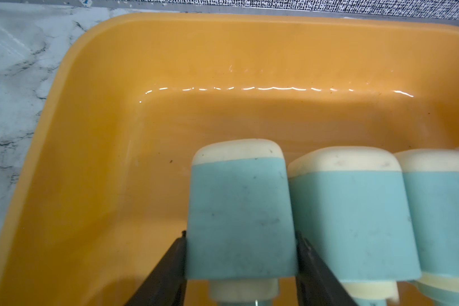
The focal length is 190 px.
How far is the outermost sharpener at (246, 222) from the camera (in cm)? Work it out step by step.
True span ≈ 4.8 cm
Endpoints: (187, 222), (292, 222)
Span in the image = 292 - 187 = 105 px
Depth = focal length * true span / span in the image = 190 * 4.8 / 105 = 8.7 cm
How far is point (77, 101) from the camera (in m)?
0.131
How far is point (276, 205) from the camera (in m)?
0.085
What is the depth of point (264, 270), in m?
0.076
